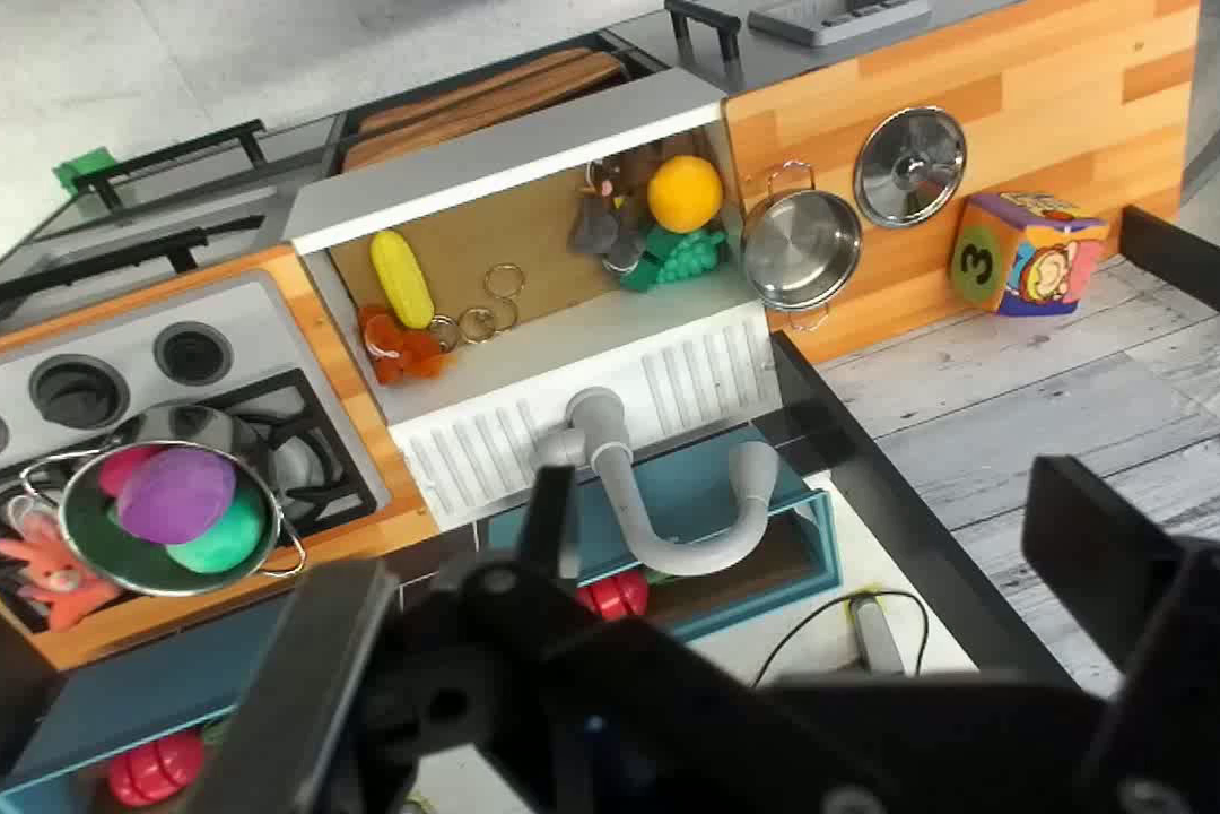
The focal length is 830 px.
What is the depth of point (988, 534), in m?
0.519
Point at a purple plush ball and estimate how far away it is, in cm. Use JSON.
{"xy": [174, 499], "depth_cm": 49.2}
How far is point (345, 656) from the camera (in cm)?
9.4
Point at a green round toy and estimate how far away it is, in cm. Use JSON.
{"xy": [219, 550], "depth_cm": 52.5}
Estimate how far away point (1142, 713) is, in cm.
8.3
